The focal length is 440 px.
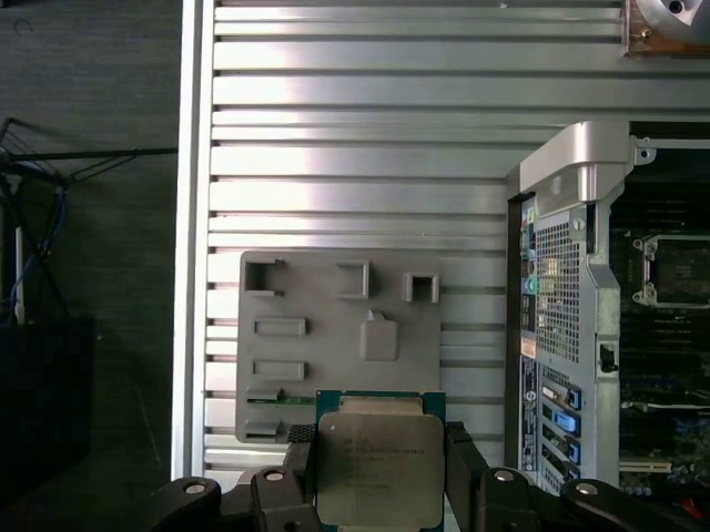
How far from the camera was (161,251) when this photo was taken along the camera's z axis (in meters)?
1.357

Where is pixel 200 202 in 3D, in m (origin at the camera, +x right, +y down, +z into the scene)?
(-0.170, -0.076, 0.491)

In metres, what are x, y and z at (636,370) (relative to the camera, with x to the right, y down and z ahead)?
(0.291, 0.103, 0.448)

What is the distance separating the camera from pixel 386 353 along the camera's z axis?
334 mm

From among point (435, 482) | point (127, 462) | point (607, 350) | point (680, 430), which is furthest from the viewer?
point (127, 462)

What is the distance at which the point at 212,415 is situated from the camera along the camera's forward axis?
484mm

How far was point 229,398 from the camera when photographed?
485 millimetres

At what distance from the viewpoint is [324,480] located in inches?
5.86

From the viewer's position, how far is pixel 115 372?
4.397ft

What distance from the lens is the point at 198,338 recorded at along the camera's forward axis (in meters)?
0.486

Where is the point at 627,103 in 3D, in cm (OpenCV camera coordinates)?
(30.1, -18.4, 47.8)

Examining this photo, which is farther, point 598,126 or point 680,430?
point 680,430

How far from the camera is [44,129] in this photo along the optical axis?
1.392m

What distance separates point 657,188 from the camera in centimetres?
45.1

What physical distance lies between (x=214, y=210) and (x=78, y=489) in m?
1.319

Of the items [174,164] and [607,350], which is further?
[174,164]

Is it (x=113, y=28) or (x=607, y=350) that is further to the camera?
(x=113, y=28)

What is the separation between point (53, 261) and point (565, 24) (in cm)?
148.8

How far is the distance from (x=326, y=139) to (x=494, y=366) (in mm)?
309

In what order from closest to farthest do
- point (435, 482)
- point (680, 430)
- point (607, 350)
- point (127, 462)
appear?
point (435, 482), point (607, 350), point (680, 430), point (127, 462)

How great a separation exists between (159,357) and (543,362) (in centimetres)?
122.6

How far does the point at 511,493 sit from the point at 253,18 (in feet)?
1.770

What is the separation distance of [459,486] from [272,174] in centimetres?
41.7
